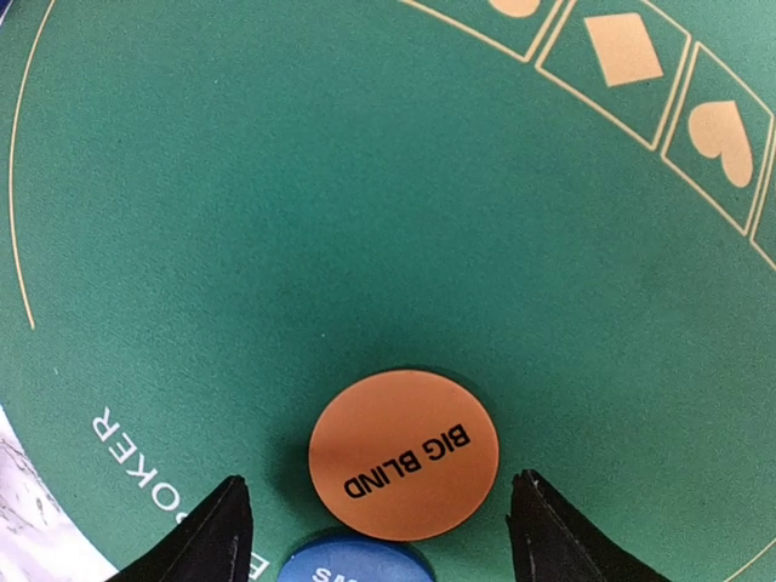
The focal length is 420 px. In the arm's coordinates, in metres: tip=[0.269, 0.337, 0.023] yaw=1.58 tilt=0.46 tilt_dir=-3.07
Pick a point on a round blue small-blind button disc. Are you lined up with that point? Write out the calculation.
Round blue small-blind button disc: pixel (335, 558)
Spot straight below the gripper: (382, 488)
Offset right in the picture ~ -0.014 m
Offset up in the picture ~ -0.024 m
Picture right, in the arm's axes = (cos(yaw), sin(yaw)) = (cos(1.58), sin(1.58)) = (-0.009, 1.000)
Picture up, in the arm's axes = (-sin(yaw), cos(yaw)) = (-1.000, -0.009)
Move = offset right * picture right + offset up * picture up = -0.014 * (-0.009, 1.000) + (-0.024) * (-1.000, -0.009) = (0.024, -0.014) m
New position = tip + move = (0.269, 0.337) + (0.024, -0.014) = (0.293, 0.323) m
Length of the move = sqrt(0.024**2 + (-0.014)**2) = 0.028 m
Lined up (within 0.02 m)? 0.028 >= 0.02, so no
